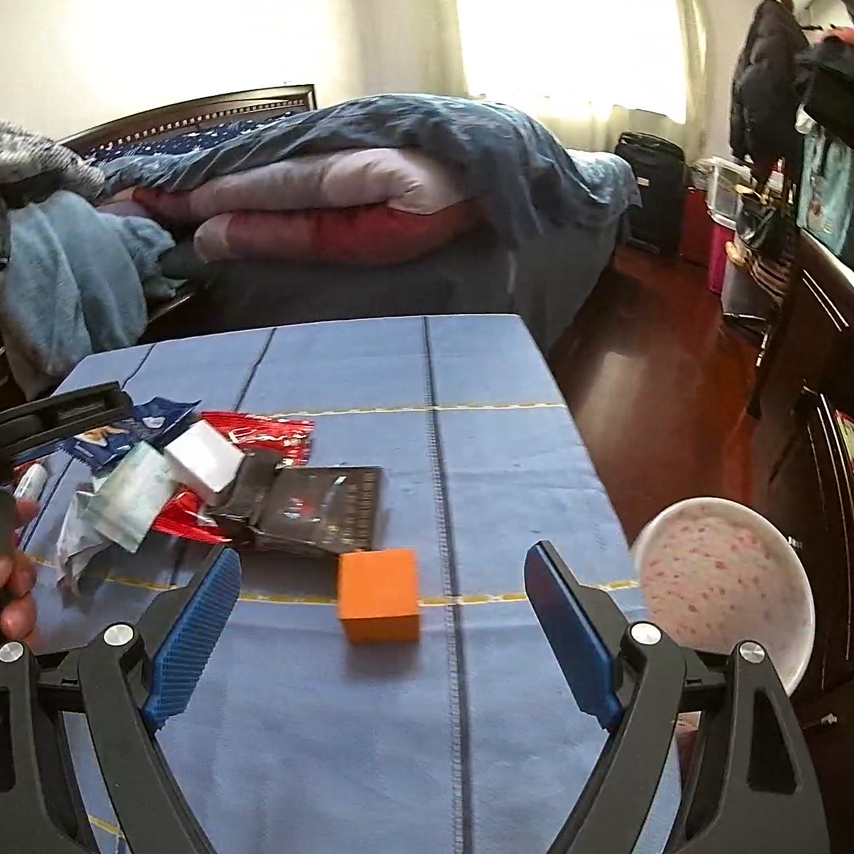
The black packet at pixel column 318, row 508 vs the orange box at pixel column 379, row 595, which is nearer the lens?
The orange box
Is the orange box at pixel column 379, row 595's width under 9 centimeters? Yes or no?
Yes
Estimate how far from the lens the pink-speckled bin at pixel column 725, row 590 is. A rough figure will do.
About 33 centimeters
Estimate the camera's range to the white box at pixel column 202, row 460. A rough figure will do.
About 25 centimeters
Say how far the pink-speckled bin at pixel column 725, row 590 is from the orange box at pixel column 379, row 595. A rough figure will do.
About 44 centimeters
